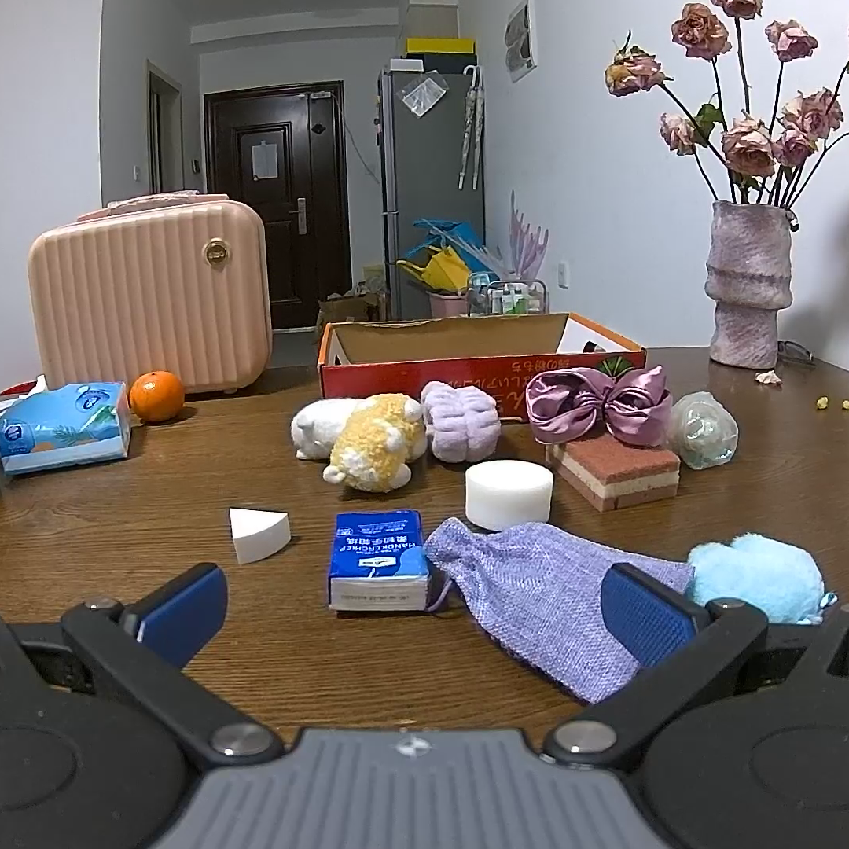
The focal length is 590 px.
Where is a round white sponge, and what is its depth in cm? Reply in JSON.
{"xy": [508, 493], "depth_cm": 38.3}
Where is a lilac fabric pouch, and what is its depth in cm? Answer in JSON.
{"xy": [543, 597], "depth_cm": 26.8}
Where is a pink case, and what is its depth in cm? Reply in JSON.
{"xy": [150, 294], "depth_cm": 65.2}
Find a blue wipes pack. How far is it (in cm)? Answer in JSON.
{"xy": [60, 426], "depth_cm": 49.8}
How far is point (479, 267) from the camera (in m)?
2.757
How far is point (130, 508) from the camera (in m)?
0.442
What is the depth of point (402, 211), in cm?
315.7
